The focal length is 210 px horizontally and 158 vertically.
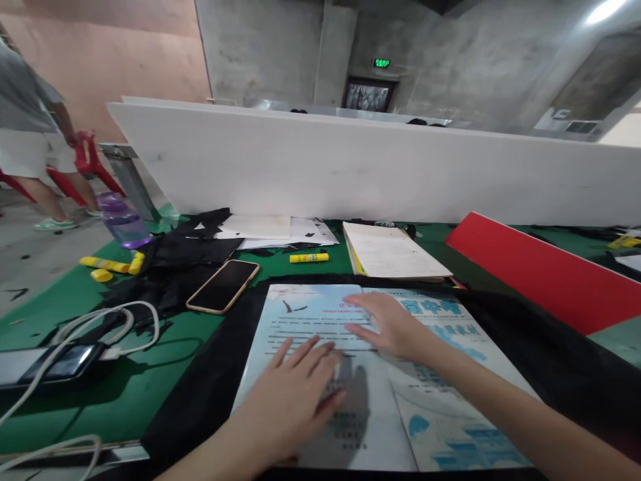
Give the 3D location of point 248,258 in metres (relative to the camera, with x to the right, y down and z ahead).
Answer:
(-0.185, 0.062, 0.522)

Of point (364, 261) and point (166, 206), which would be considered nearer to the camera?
point (364, 261)

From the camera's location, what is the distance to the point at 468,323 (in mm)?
403

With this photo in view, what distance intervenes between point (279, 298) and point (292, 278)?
64 mm

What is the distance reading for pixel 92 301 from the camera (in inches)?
14.36

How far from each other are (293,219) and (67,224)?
2.26m

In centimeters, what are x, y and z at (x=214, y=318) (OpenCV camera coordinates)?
(-18.8, 18.3, 36.2)

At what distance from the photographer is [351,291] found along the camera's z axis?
1.428ft

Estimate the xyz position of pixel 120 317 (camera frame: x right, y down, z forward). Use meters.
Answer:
(-0.343, 0.173, 0.341)

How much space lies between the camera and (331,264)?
0.54 m

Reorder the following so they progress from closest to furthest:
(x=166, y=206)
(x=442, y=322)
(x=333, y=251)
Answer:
(x=442, y=322), (x=333, y=251), (x=166, y=206)

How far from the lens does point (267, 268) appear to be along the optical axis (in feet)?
1.62

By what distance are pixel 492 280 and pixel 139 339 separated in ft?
2.56

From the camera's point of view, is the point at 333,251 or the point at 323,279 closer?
the point at 323,279

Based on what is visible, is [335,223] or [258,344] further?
[335,223]

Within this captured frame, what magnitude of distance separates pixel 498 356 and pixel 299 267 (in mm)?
412

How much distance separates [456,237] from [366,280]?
410mm

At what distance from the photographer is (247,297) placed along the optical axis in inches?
16.15

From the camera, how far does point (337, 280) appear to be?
18.26 inches

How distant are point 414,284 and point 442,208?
1.674 feet

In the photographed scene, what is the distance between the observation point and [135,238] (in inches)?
20.11

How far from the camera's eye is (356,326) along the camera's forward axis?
293 millimetres

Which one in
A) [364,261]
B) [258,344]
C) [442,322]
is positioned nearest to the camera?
[258,344]
